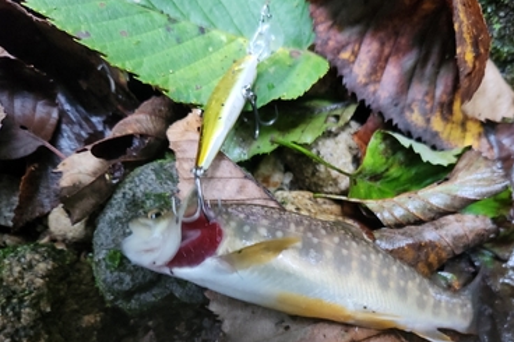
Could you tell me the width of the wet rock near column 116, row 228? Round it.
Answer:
2 inches
